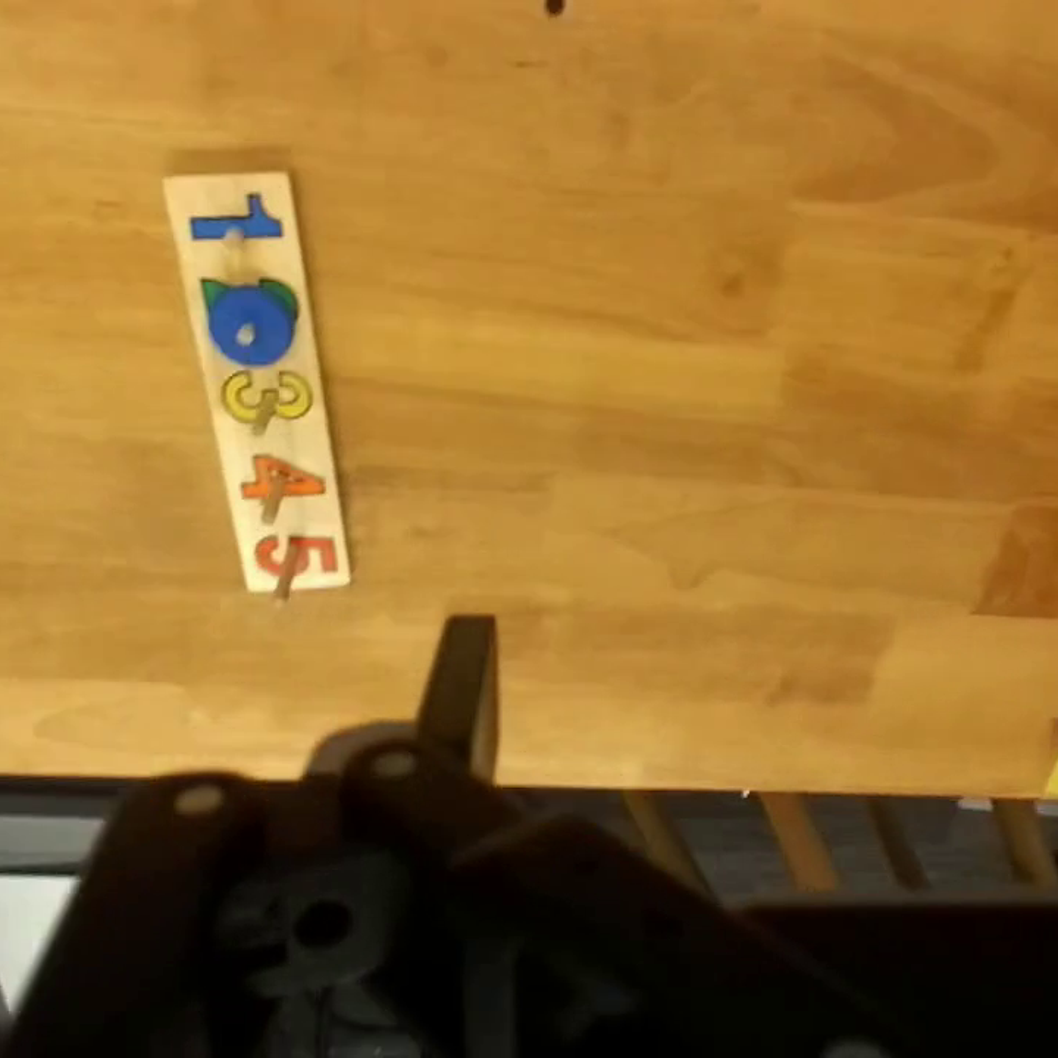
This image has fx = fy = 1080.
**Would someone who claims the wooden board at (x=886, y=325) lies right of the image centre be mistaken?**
no

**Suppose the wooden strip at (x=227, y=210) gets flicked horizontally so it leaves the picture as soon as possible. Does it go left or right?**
left

